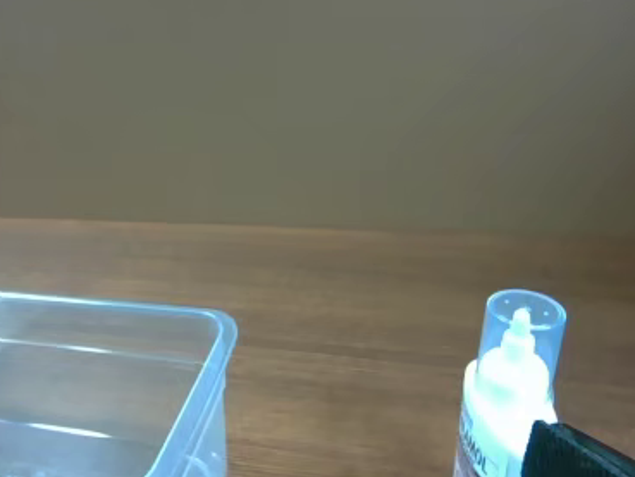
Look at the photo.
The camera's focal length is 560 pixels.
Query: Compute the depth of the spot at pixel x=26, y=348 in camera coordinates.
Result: 0.323 meters.
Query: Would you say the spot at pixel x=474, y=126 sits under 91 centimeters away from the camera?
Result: yes
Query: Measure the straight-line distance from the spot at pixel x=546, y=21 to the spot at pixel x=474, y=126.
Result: Around 0.111 meters, point to point.
